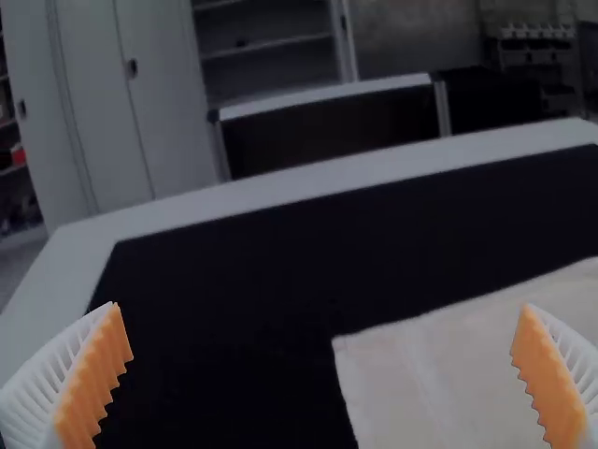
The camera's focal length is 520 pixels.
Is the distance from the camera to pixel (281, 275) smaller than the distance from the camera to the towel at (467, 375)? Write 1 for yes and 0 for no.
0
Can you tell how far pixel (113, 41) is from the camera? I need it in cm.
300.8 centimeters
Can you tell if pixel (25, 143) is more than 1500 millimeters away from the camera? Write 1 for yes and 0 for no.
1
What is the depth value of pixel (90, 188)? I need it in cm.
337.8 centimeters
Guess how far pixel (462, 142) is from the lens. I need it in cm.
111.9 centimeters
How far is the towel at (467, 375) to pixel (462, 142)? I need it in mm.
794 millimeters
